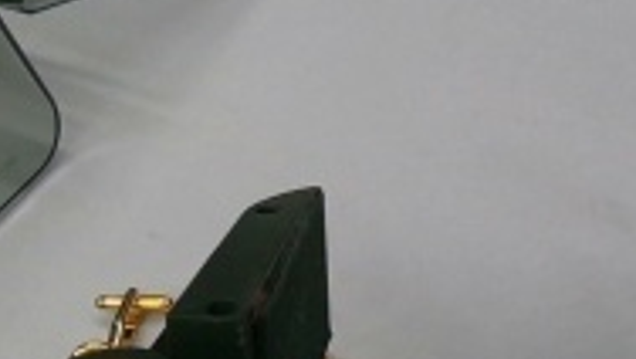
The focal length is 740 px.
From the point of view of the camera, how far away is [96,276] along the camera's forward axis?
18.6cm

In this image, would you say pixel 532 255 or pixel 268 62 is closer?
pixel 532 255

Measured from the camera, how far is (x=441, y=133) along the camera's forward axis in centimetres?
19.1

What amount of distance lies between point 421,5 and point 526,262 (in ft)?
0.338

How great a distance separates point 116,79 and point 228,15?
4.1 cm

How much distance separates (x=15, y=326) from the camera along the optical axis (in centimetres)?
18.2

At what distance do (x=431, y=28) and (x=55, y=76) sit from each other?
117 millimetres

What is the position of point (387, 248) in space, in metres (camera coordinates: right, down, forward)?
(0.016, 0.016, 0.170)

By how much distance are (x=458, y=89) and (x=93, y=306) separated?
0.351 ft

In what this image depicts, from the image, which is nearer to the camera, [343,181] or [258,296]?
[258,296]

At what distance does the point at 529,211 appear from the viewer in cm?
16.7

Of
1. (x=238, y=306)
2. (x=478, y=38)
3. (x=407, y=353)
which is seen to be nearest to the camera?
(x=238, y=306)

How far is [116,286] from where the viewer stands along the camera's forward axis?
18.2 cm

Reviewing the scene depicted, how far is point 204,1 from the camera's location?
0.841ft

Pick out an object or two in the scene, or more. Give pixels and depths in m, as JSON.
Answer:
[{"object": "gold cufflink", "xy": [133, 309], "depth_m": 0.171}]

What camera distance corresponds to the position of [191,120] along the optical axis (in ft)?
0.713

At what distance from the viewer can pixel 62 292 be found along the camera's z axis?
7.30 inches

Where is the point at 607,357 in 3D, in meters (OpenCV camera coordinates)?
(0.058, 0.035, 0.138)
